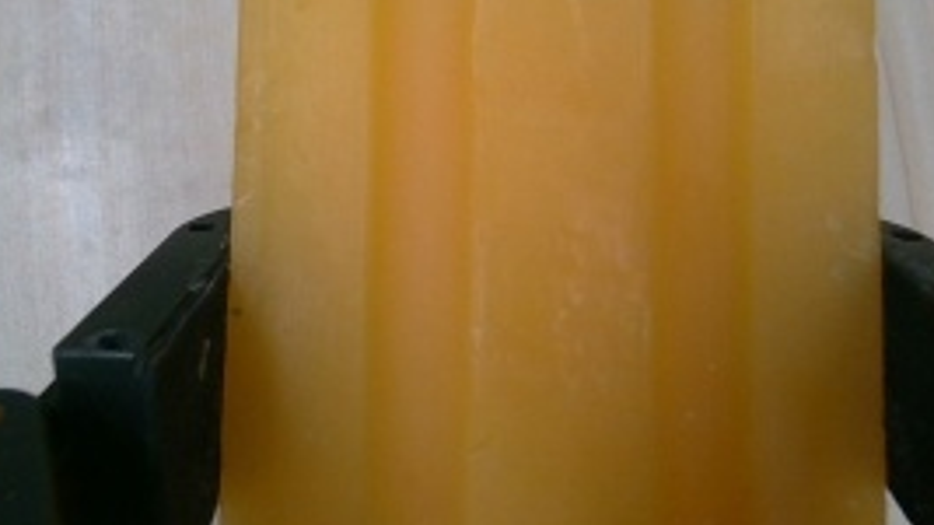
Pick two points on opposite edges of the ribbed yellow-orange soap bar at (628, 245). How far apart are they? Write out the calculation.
Actual size ~ 6.5 cm
Edge pixels: (236, 245), (876, 245)
Size in the image = 876 - 236 = 640 px
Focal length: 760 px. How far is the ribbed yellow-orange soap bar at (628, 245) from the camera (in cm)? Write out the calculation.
Distance from the camera = focal length * actual size / size in the image = 760 * 6.5 / 640 = 7.7 cm
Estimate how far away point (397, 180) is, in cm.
7.6
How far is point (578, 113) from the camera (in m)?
0.075
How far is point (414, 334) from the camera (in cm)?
7.4
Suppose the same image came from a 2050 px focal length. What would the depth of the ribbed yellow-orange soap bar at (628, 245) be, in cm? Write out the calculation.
Distance from the camera = focal length * actual size / size in the image = 2050 * 6.5 / 640 = 20.8 cm
